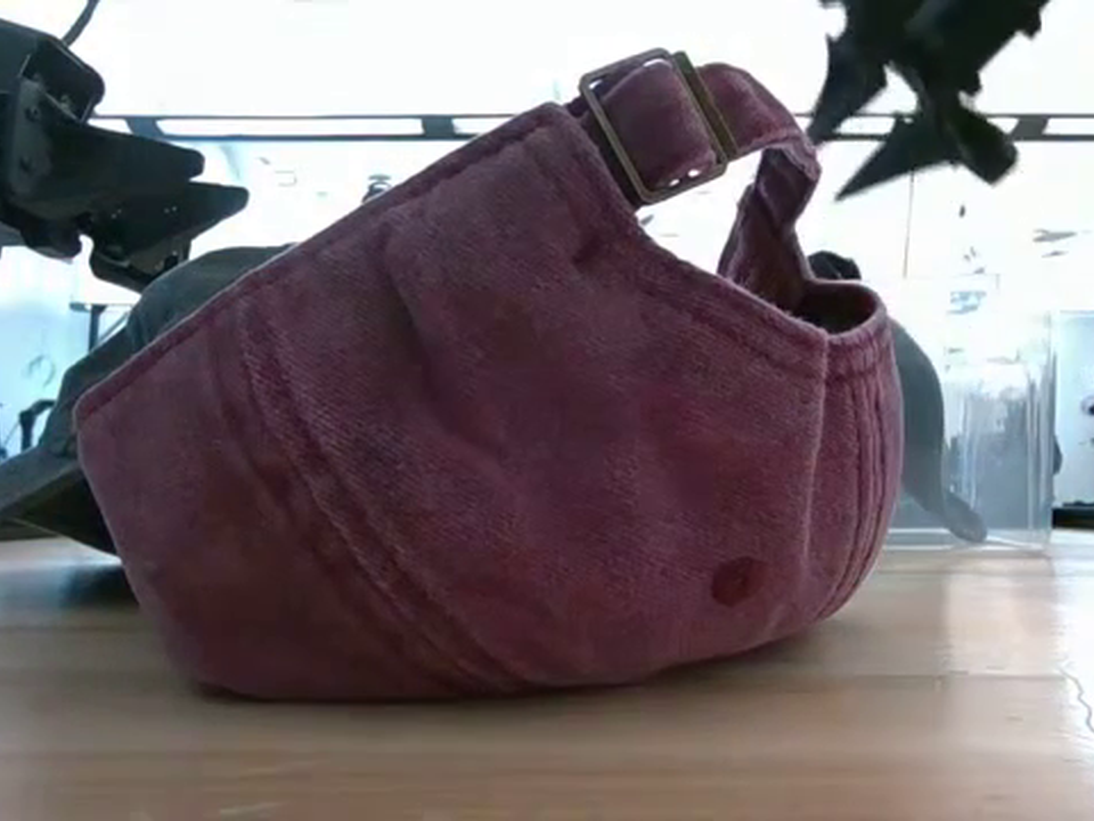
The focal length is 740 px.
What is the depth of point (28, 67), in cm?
37.4
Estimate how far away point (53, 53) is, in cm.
38.4
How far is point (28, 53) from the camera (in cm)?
37.1
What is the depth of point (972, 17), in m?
0.415
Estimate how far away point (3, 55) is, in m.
0.371
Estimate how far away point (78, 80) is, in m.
0.403
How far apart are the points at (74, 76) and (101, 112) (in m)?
0.032
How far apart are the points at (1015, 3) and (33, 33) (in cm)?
51.7
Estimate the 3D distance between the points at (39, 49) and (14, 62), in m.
0.014
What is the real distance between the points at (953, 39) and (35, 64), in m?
0.489
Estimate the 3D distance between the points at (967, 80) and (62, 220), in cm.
50.4
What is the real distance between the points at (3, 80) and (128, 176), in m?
0.092
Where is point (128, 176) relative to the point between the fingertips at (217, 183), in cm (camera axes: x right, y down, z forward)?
-2.7, 0.6, -2.9
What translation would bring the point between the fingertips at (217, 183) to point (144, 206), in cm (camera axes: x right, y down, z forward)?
-5.4, 0.4, 2.7
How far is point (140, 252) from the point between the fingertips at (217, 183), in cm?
6.6
